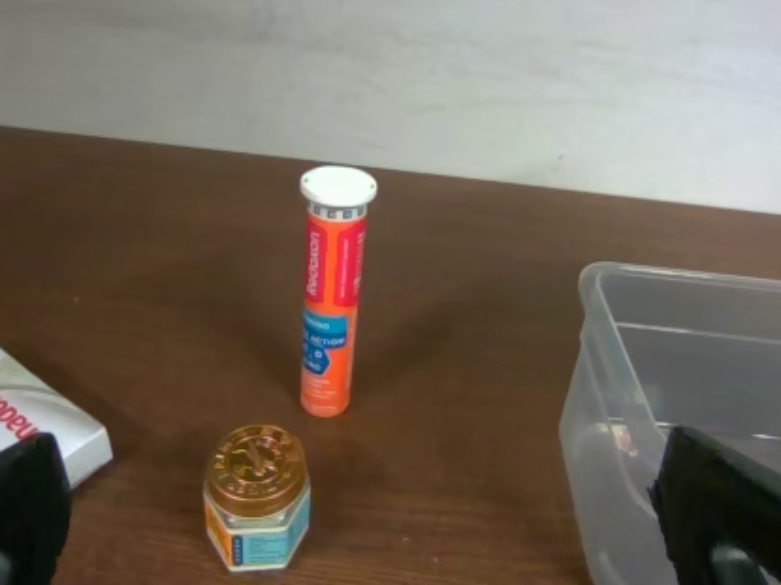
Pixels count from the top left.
Input: Please give the three-axis offset from the jaws to the gold-capped jar at x=256, y=474. Measure in mm. Return JSON. Use signs: + is right and down and forward.
Output: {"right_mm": -43, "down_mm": 112, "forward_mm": 103}
Input: How far forward along the gripper's axis does the container at x=335, y=187 sit relative to the gripper's fingertips? Measure in mm. Return JSON.
Output: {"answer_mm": 190}
Input: The container at x=335, y=187 is to the right of the end effector, true? Return JSON.
Output: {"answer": false}
